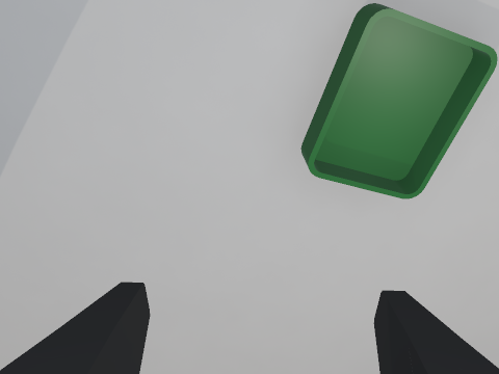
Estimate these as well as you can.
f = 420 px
Along the approach axis only, how far from the fingertips to the tray at [394, 102] in millimetres?
Around 203 millimeters.
my fingertips and point [357, 294]: how far apart in millimetres?
Around 299 millimeters.
My fingers vs the tray at [394, 102]: how far apart, left to right in millimetres?
Right: 89 millimeters.
